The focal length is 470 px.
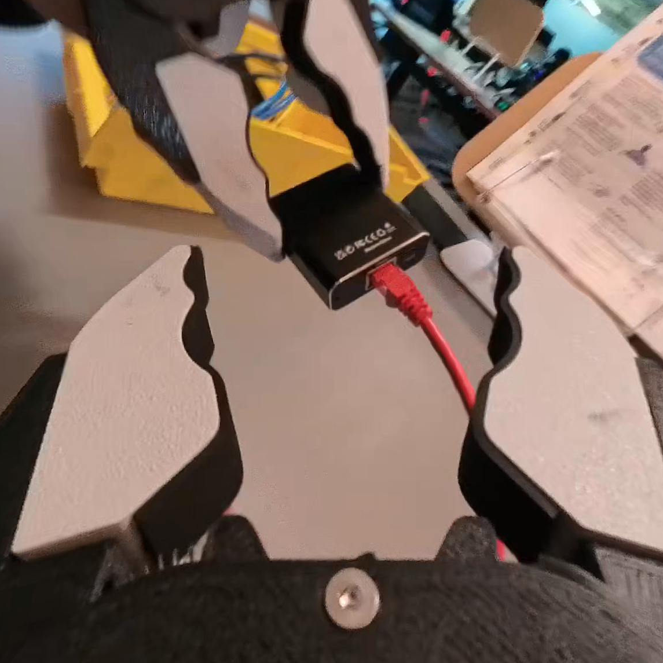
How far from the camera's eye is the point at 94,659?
0.168 ft

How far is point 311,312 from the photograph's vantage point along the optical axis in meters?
0.389

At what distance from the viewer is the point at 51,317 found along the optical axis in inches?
10.47

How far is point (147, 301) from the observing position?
103mm

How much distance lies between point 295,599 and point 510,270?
0.085 meters

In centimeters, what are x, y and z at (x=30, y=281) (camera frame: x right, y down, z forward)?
(-17.0, -3.2, 27.2)

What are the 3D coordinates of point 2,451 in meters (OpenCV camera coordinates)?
(-0.049, 0.017, 0.074)

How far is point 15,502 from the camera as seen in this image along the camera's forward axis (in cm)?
6.8

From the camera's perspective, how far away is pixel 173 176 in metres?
0.344

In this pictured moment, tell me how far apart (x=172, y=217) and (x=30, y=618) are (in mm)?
348

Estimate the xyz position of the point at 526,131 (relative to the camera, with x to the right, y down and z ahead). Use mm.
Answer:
(226, -235, 502)

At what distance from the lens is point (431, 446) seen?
1.210ft

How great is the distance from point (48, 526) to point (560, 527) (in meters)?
0.067

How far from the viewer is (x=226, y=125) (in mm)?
162

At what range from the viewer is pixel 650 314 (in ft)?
1.456
